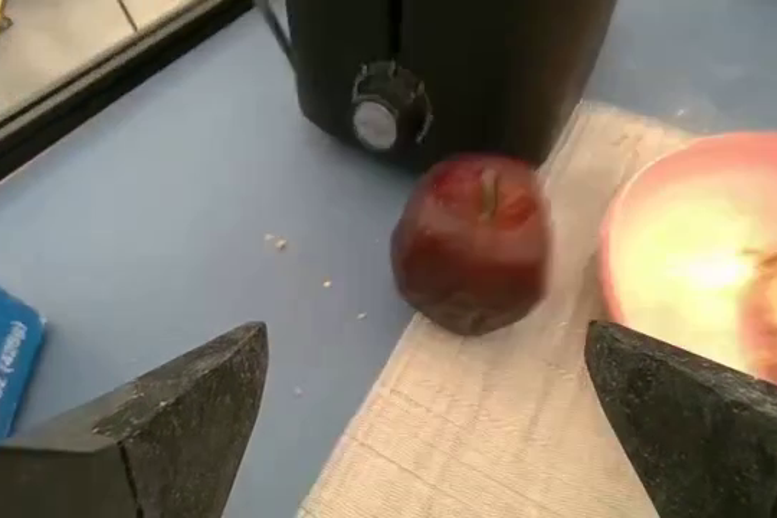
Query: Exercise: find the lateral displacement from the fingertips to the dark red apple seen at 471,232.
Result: Probably 15 millimeters to the right.
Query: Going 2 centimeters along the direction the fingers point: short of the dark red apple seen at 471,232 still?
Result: yes
